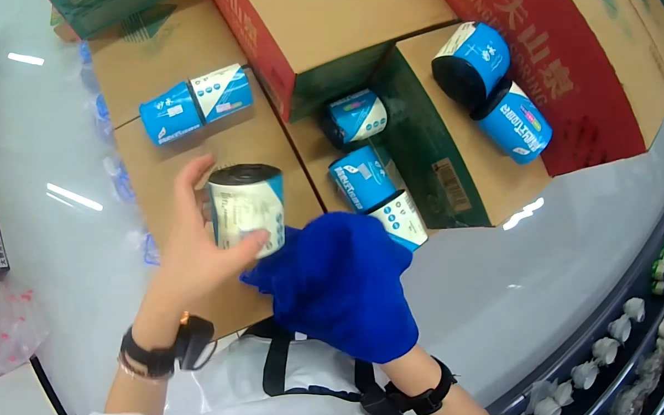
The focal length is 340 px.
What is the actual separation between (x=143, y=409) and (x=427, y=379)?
12.16 inches

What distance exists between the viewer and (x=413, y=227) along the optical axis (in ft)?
1.604

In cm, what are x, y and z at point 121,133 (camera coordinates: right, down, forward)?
(-34.5, -12.6, 47.8)

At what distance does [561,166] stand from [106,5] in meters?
0.784

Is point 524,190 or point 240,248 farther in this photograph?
point 524,190

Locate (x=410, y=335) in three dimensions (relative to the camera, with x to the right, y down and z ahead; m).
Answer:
(0.081, 0.125, 0.315)

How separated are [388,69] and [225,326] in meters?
0.450

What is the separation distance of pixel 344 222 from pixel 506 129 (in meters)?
0.221

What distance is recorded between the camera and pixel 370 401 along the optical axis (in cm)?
34.2

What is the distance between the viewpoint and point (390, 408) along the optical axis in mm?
346

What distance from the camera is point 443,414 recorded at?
1.049ft

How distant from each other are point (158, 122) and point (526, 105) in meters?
0.489

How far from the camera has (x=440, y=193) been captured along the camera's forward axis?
0.483 meters

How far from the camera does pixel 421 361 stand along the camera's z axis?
0.333 m

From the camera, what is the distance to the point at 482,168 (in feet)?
1.298

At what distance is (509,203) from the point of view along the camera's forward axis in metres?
0.401

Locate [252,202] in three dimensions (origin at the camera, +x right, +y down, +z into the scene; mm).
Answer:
(-74, -4, 313)

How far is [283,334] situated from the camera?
1.696ft

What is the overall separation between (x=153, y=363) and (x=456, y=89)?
0.457 metres
